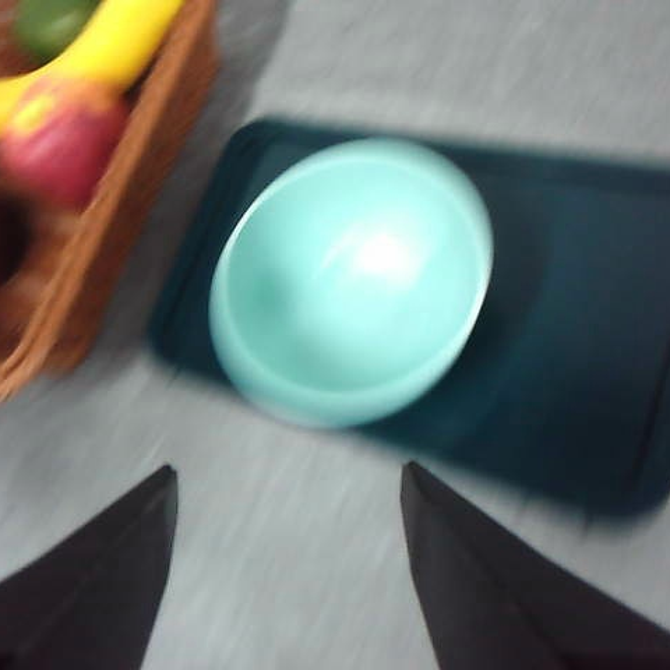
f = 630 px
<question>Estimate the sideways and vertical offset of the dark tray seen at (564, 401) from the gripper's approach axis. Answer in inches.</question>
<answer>4.7 inches to the right / 2.2 inches down.</answer>
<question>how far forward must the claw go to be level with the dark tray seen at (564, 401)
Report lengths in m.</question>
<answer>0.141 meters.</answer>
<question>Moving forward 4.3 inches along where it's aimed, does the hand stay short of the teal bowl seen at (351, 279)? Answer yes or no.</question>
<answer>Yes.</answer>
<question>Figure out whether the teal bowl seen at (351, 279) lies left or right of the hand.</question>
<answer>Right.</answer>
